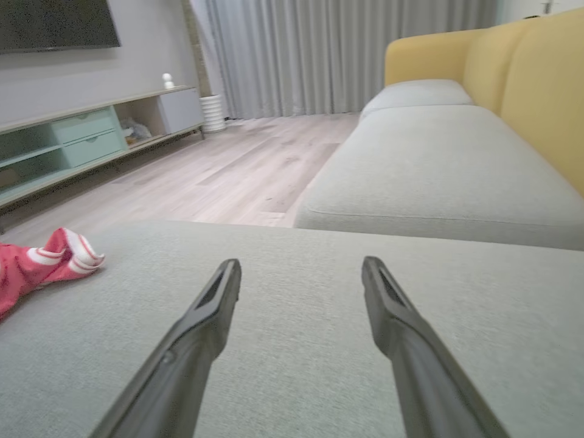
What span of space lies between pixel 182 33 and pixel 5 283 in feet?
11.811

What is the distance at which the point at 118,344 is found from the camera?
0.292 m

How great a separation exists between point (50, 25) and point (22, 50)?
271 millimetres

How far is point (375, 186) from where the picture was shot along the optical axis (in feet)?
2.078

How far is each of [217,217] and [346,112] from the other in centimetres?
270.1

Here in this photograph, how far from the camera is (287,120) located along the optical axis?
11.740 feet

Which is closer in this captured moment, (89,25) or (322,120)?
(89,25)

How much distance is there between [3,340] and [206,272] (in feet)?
0.782

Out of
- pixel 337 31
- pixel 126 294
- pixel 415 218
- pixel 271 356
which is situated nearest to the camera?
pixel 271 356

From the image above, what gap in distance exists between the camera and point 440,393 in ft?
0.190

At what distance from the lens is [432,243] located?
1.307ft

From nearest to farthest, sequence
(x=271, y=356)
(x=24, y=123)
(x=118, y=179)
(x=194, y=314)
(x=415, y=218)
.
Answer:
(x=194, y=314) < (x=271, y=356) < (x=415, y=218) < (x=24, y=123) < (x=118, y=179)

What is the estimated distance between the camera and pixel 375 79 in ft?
11.128

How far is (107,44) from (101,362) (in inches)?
113.71

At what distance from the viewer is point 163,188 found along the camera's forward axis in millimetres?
1937

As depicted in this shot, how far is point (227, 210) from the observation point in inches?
59.33

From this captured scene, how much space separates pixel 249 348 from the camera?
0.866ft

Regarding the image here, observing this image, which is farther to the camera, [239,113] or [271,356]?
[239,113]

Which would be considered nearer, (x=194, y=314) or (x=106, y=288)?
(x=194, y=314)

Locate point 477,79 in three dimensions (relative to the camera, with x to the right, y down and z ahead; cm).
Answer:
(105.8, -79.2, 173.4)

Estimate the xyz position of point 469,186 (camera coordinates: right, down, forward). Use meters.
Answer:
(0.340, -0.062, 0.574)

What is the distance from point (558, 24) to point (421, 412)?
1.263 meters

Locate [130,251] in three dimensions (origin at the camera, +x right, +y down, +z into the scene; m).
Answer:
(-0.256, 0.052, 0.474)
